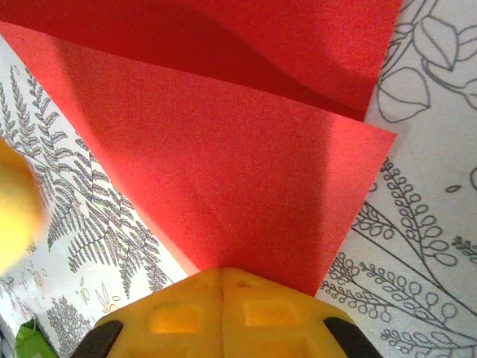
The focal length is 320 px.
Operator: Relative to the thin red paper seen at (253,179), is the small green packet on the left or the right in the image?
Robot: Left
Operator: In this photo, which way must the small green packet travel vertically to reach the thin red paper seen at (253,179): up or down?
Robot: Up
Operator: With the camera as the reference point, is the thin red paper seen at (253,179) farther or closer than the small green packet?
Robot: Closer
